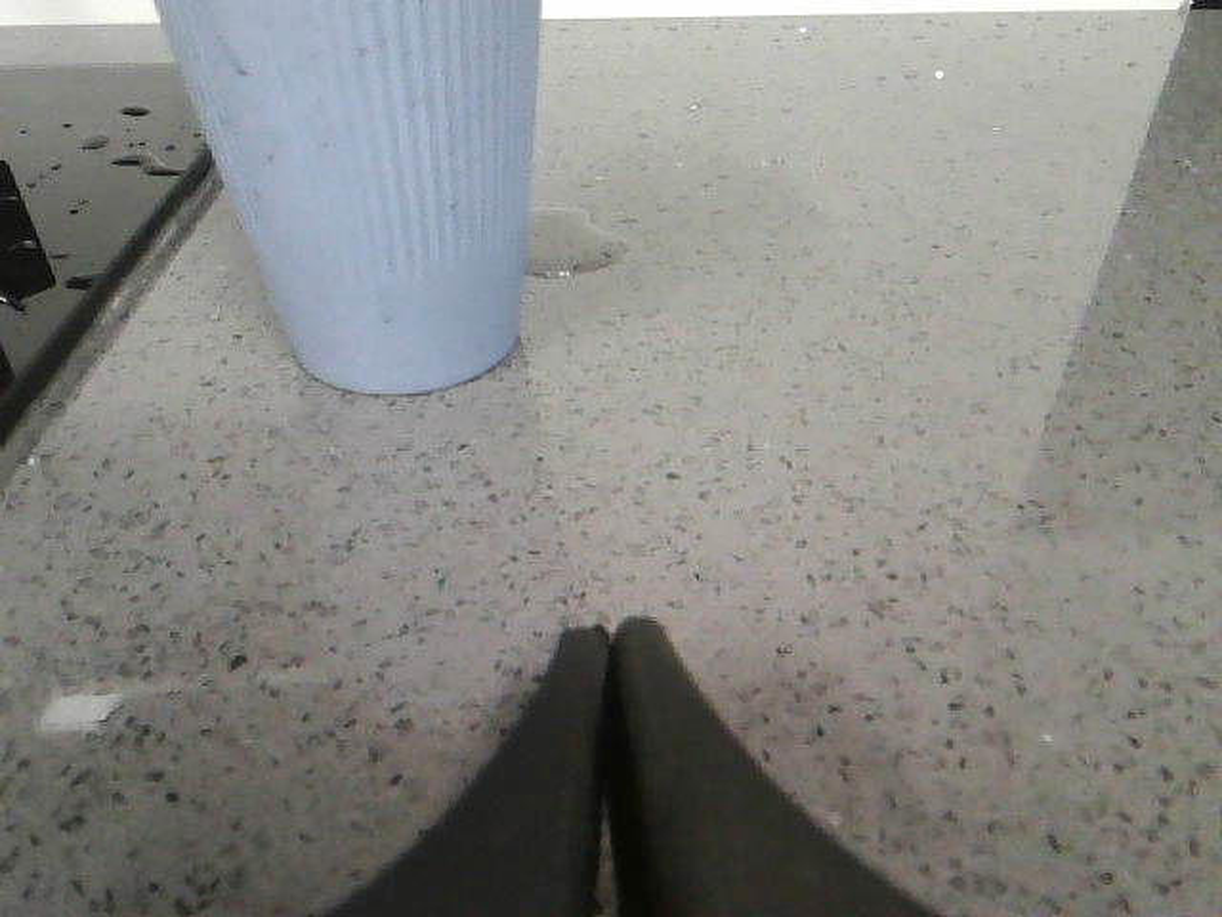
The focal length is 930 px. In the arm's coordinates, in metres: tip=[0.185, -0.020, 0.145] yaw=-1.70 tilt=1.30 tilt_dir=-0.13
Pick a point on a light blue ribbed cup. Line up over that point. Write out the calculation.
Light blue ribbed cup: pixel (371, 123)
Spot straight below the gripper: (633, 828)
Error right in the image ≈ -0.042 m
Error up in the image ≈ 0.101 m
Image right, in the arm's axes = (cos(yaw), sin(yaw)) = (cos(-1.70), sin(-1.70)) = (-0.129, -0.992)
Image up, in the arm's axes = (-sin(yaw), cos(yaw)) = (0.992, -0.129)
Move = error right × image right + error up × image up = -0.042 × (-0.129, -0.992) + 0.101 × (0.992, -0.129) = (0.106, 0.029) m
Target = tip + move = (0.185, -0.020) + (0.106, 0.029) = (0.291, 0.009) m
Distance to move = √(0.106² + 0.029²) = 0.110 m
Lined up before the move (within 0.02 m)? 0.110 ≥ 0.02, so no
